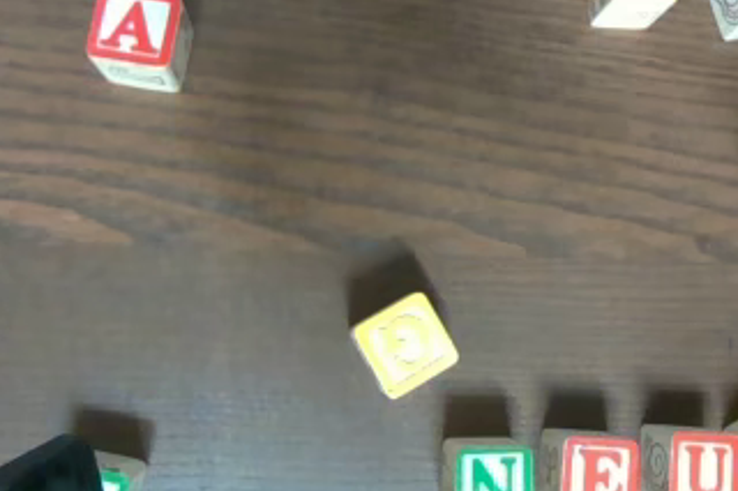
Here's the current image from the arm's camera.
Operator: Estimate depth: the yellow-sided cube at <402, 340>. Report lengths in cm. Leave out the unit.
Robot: 27.9
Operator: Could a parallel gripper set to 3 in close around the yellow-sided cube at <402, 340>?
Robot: yes
